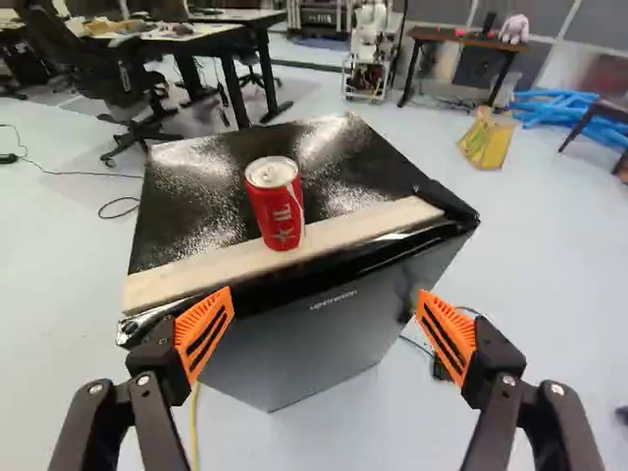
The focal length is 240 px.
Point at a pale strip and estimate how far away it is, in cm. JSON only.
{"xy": [177, 278], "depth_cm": 28.0}
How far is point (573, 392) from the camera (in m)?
0.10
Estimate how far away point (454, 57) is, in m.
2.57
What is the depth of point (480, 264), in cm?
126.7
